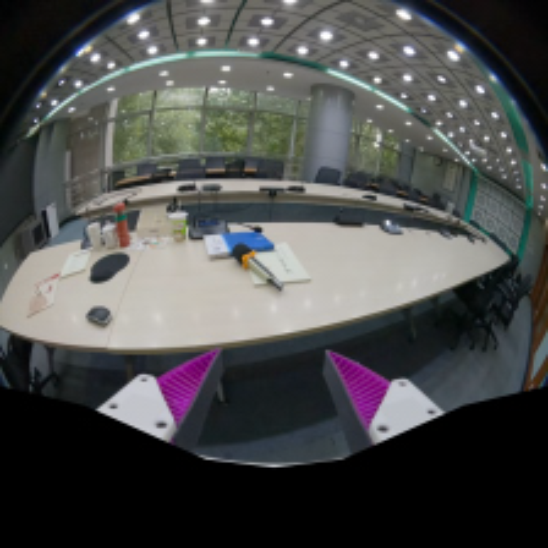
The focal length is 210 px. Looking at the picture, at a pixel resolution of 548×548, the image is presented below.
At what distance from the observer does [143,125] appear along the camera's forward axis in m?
3.59

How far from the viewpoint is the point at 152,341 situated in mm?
476

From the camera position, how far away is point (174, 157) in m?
4.46

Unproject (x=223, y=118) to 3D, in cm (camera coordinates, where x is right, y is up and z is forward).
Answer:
(-131.2, 401.7, 436.5)

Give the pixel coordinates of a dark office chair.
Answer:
(505,294)

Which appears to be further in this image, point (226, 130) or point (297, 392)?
point (226, 130)

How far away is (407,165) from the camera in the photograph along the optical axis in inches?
275.97

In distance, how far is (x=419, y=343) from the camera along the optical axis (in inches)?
57.98

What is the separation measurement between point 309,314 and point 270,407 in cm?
75.7

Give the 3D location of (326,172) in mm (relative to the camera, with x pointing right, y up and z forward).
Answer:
(969, 1871, 3586)

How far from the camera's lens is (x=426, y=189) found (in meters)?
7.08

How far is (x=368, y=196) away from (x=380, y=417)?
3119mm

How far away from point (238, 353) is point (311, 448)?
0.79 metres

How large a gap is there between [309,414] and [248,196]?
6.567 ft

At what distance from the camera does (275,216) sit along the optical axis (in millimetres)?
2856

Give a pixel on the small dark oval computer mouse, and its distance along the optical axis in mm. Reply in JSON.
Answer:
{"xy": [101, 314], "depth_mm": 476}

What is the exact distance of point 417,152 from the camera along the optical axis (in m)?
6.76

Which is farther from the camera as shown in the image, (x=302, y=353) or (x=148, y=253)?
(x=302, y=353)

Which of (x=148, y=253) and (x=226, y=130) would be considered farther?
(x=226, y=130)
